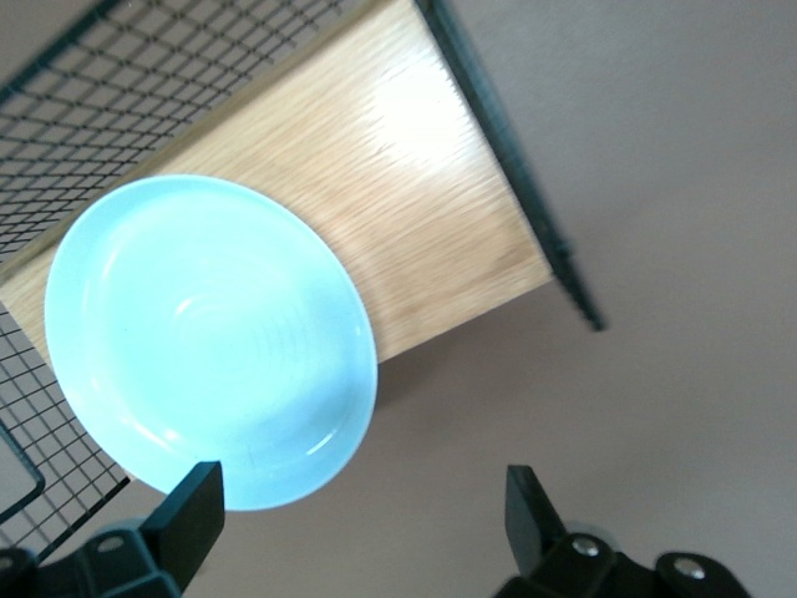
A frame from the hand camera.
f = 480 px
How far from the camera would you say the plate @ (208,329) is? 265 millimetres.
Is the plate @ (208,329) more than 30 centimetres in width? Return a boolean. False
